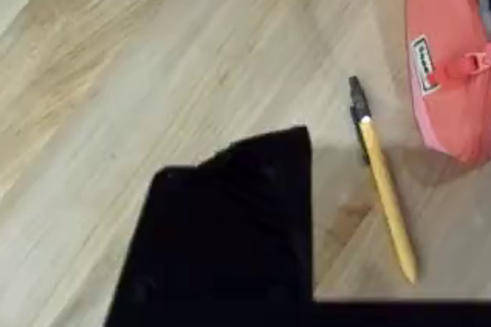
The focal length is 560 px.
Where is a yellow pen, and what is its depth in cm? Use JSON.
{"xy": [387, 202], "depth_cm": 38.6}
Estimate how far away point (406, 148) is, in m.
0.401
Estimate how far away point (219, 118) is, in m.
0.421
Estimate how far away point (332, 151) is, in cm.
40.7
